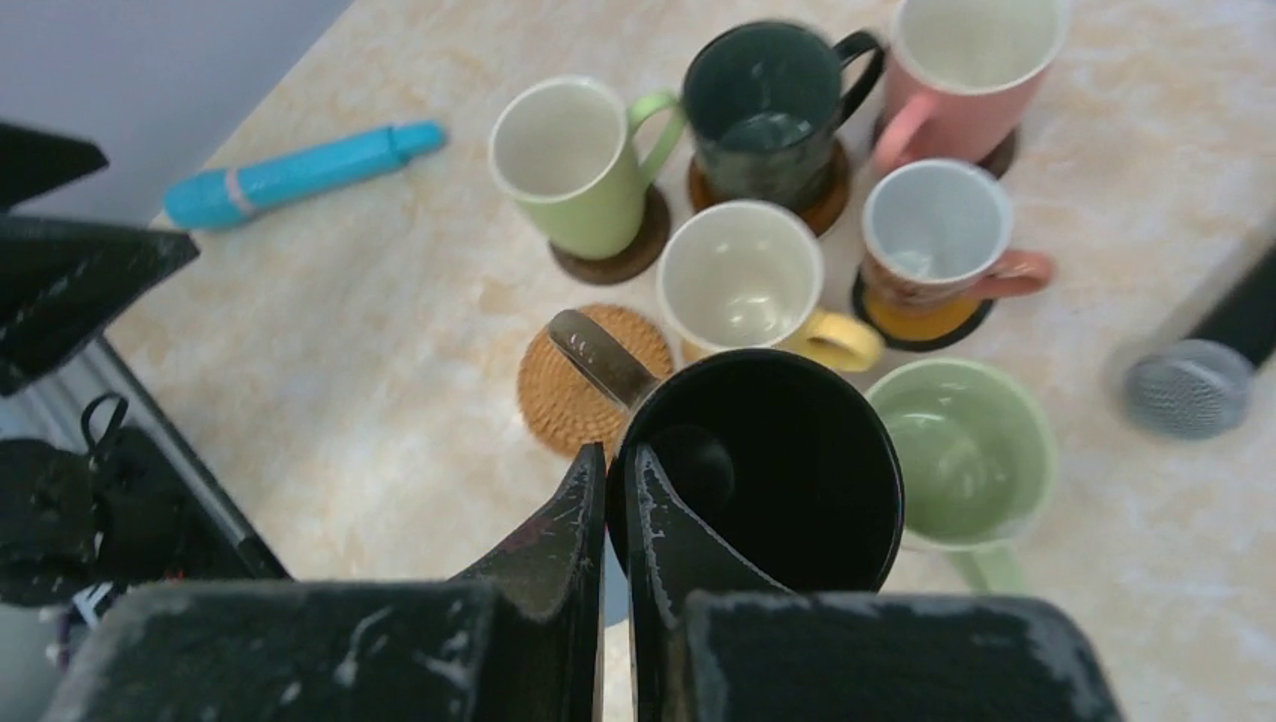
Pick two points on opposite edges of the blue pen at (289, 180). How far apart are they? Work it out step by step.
Physical size ≈ 23.4 cm
Edges: (165, 211), (445, 143)
Size in the image = √((445 − 165)² + (211 − 143)²) = 288 px
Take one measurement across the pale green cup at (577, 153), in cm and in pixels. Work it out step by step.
Physical size ≈ 9.1 cm
Edges: (542, 232), (607, 86)
Size in the image = √((607 − 542)² + (232 − 86)²) = 160 px
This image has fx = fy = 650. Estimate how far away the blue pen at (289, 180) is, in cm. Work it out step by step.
Distance from the camera = focal length × physical size ÷ size in the image = 650 × 23.4 ÷ 288 = 52.8 cm
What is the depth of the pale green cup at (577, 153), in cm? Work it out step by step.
Distance from the camera = focal length × physical size ÷ size in the image = 650 × 9.1 ÷ 160 = 37.0 cm
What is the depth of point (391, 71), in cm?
55.9
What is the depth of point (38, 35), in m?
0.495
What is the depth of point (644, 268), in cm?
45.3
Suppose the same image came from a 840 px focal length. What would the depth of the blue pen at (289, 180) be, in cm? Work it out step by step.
Distance from the camera = focal length × physical size ÷ size in the image = 840 × 23.4 ÷ 288 = 68.2 cm
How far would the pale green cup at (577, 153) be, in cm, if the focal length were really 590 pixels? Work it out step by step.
Distance from the camera = focal length × physical size ÷ size in the image = 590 × 9.1 ÷ 160 = 33.6 cm
